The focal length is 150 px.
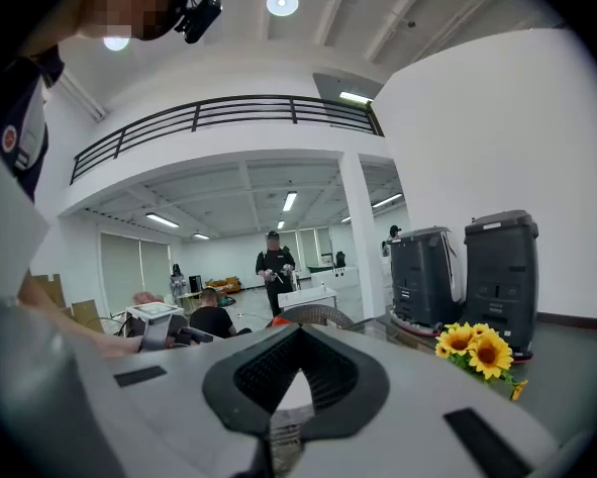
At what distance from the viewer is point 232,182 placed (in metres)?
2.630

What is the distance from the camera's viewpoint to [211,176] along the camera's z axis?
2277 millimetres

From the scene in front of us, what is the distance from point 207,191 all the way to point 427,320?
382.6 centimetres

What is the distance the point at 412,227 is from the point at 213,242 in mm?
5684

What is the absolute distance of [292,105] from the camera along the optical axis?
2030 millimetres

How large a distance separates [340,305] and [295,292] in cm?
192.3

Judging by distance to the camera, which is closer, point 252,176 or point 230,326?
point 230,326

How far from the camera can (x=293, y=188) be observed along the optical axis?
124.65 inches

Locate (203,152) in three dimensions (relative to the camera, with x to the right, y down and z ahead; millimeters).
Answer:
(-1128, -1045, 1532)

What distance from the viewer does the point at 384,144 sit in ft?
6.965

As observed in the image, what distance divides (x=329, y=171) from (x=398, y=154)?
129.6cm

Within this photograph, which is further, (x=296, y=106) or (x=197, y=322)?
(x=296, y=106)

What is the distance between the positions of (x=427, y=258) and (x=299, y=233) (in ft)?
14.347

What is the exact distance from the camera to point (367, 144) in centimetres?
203.4

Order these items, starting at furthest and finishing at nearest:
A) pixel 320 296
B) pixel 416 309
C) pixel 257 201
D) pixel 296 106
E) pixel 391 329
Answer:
pixel 257 201
pixel 296 106
pixel 320 296
pixel 416 309
pixel 391 329

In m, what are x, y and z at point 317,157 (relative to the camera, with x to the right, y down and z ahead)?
(0.264, -1.151, 2.001)

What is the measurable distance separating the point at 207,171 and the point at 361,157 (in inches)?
93.51

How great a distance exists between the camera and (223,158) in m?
1.658

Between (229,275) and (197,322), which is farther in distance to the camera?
(229,275)

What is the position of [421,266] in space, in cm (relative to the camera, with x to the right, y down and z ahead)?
(112.6, 23.7, 115.0)

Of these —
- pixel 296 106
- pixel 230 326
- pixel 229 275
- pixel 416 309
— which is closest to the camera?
pixel 416 309

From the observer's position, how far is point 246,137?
1.649 metres

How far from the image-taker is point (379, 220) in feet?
17.547
